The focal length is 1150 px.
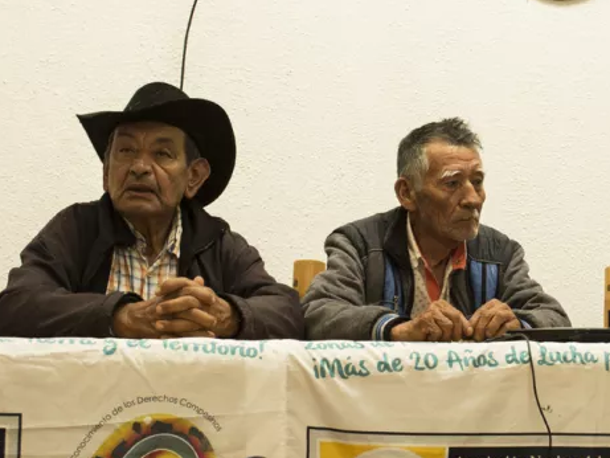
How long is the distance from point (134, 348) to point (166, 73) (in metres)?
1.92

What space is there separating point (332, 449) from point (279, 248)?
186 centimetres

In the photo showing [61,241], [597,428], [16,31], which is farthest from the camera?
[16,31]

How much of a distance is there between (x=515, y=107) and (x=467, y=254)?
2.89ft

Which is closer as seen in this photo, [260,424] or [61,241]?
[260,424]

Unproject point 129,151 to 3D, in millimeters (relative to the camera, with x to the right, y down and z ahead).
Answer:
(-420, -186, 2847)

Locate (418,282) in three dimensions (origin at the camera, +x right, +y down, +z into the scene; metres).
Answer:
(0.30, 0.14, 3.04)

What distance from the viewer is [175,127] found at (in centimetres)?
289

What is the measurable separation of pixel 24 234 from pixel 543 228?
5.39 feet

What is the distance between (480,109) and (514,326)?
144 cm

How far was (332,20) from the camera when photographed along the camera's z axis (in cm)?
374

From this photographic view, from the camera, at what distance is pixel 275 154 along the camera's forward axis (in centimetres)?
372

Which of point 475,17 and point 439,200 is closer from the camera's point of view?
point 439,200

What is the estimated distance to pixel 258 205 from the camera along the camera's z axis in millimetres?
3722

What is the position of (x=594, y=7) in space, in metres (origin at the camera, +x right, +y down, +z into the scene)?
(0.97, -0.75, 3.80)

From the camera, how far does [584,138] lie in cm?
378

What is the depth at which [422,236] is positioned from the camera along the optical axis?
10.1 feet

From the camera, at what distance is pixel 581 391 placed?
6.18 feet

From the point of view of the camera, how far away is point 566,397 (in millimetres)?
1884

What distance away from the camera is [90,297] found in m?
2.50

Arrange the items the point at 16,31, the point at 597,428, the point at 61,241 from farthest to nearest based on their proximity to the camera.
the point at 16,31, the point at 61,241, the point at 597,428

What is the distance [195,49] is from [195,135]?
82cm

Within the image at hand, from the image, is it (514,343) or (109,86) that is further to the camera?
(109,86)
